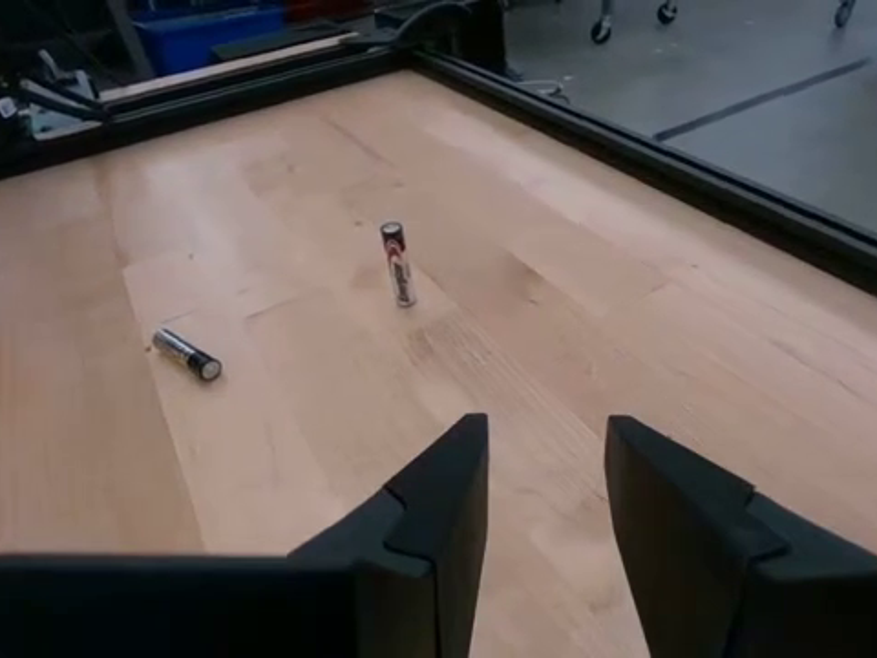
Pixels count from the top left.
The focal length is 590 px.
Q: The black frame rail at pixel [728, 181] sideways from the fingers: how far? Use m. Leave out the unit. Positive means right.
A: +0.122
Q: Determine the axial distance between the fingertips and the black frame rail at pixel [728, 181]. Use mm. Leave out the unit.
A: 248
